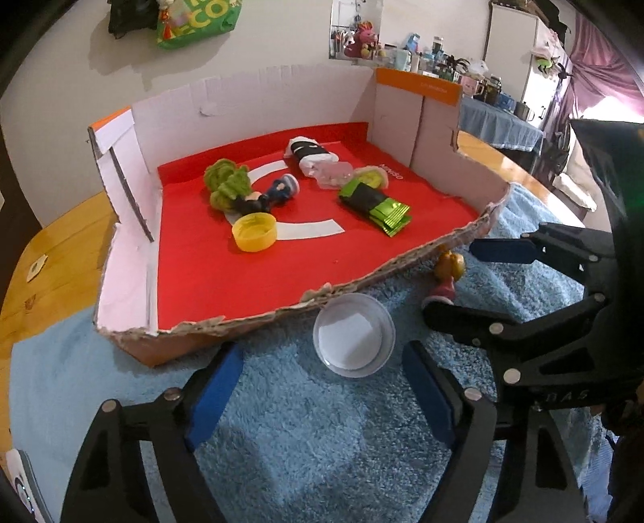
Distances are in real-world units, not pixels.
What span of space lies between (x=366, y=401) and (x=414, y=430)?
0.03 meters

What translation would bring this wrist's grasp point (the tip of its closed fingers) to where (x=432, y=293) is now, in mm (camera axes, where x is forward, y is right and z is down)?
(6, 66, -26)

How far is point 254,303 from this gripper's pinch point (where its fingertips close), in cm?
4.3

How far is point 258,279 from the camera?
0.14 m

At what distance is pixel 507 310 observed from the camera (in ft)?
0.44

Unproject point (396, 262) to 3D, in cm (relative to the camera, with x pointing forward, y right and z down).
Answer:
(9.8, 3.1, -0.7)

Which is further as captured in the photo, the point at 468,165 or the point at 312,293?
the point at 468,165

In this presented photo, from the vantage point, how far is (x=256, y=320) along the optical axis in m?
0.09

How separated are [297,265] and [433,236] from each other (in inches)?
3.95

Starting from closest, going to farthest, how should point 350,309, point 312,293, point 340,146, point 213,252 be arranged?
point 312,293 → point 350,309 → point 213,252 → point 340,146

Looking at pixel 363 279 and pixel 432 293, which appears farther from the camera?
pixel 432 293

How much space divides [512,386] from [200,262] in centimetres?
18.3

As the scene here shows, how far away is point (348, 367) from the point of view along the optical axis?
114 mm

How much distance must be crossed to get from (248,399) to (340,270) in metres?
0.09

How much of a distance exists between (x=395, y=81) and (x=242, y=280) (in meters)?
0.26

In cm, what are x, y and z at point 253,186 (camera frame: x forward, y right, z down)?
(21.3, -6.4, -8.6)

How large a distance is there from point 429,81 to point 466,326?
0.722ft

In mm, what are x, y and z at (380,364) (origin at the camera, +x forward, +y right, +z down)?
(113, 28, 42)

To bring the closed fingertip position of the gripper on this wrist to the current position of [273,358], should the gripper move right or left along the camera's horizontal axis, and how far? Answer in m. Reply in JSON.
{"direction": "left", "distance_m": 0.024}

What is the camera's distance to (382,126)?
25.4cm

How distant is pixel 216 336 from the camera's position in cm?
9.3

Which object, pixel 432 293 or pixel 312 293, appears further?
pixel 432 293

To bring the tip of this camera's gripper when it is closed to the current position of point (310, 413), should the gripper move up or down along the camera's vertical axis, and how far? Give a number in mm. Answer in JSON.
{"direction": "down", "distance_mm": 28}

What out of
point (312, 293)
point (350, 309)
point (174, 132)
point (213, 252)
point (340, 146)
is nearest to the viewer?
point (312, 293)

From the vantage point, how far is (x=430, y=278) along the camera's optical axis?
0.496 ft

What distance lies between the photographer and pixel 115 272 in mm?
99

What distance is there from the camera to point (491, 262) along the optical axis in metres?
0.16
